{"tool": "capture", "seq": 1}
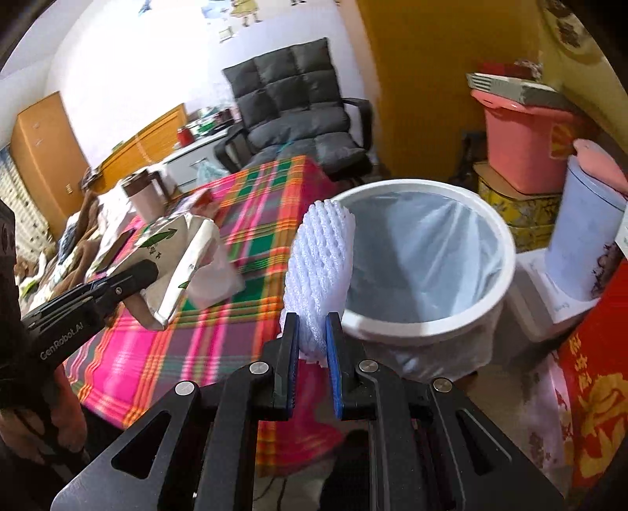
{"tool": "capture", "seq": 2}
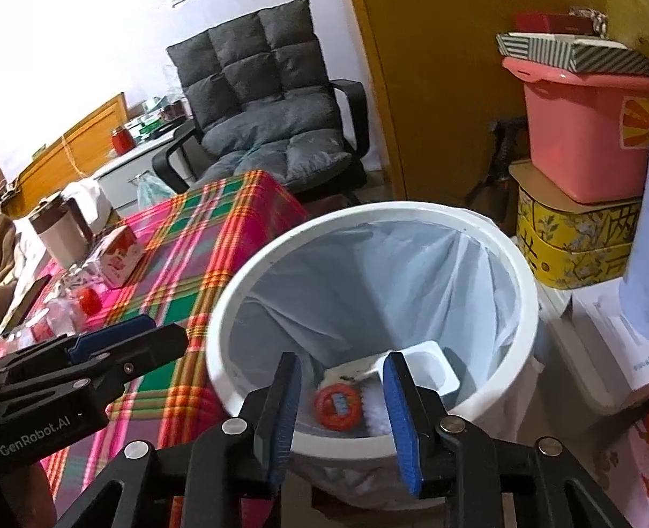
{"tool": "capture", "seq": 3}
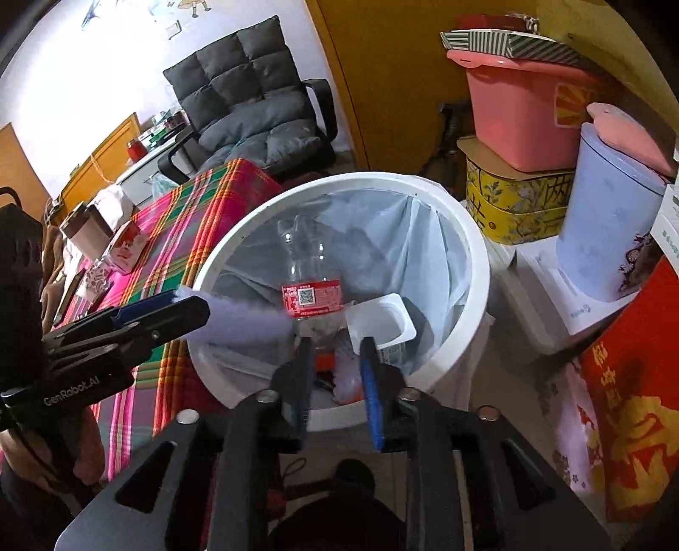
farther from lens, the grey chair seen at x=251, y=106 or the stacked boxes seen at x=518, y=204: grey chair
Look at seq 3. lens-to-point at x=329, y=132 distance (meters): 0.70
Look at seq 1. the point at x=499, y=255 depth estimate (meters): 0.19
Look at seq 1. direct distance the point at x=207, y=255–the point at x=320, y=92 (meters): 0.87
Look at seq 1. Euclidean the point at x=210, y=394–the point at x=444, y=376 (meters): 0.23
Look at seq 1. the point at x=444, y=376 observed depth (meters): 0.20
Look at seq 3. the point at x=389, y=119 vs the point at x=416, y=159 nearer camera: point at x=389, y=119
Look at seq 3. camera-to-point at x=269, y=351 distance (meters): 0.21
